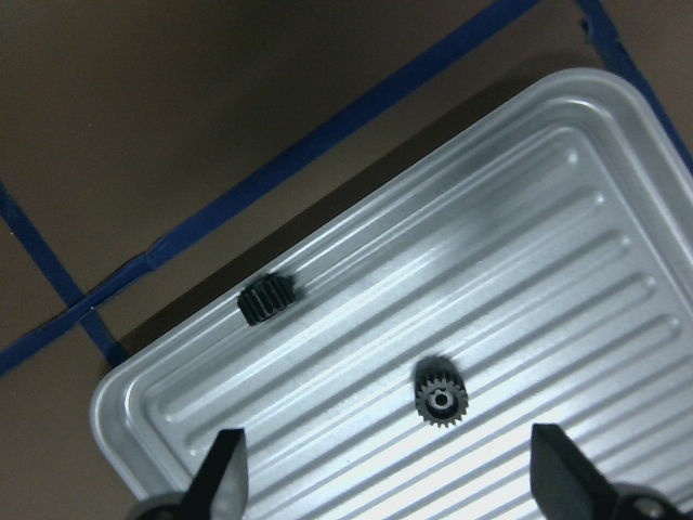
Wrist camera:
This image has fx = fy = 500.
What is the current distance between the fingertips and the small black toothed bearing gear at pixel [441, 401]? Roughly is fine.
58 mm
